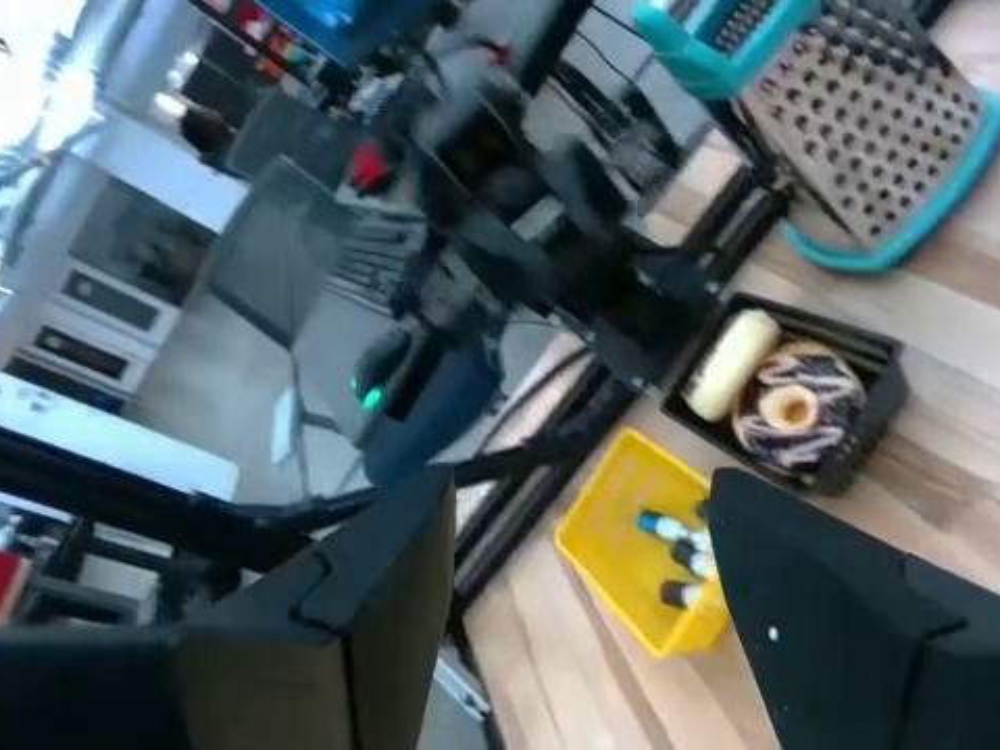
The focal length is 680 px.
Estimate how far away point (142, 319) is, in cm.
458.7
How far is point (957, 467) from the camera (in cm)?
39.8
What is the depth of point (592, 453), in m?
0.642
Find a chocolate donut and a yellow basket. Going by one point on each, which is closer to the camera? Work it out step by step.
Chocolate donut: pixel (801, 403), depth ≈ 43.7 cm
Yellow basket: pixel (638, 482), depth ≈ 55.8 cm
Comparison: 43.7 < 55.8
Answer: chocolate donut
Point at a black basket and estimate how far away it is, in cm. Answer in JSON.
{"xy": [865, 346], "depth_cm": 42.6}
